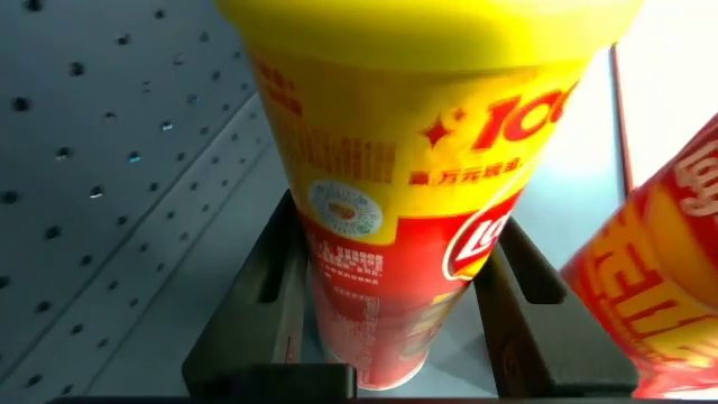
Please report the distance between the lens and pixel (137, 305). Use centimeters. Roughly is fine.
22

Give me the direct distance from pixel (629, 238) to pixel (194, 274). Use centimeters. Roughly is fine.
24

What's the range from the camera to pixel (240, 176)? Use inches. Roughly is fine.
11

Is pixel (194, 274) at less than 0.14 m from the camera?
no

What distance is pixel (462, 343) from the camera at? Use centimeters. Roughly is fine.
22

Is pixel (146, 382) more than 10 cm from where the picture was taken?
yes

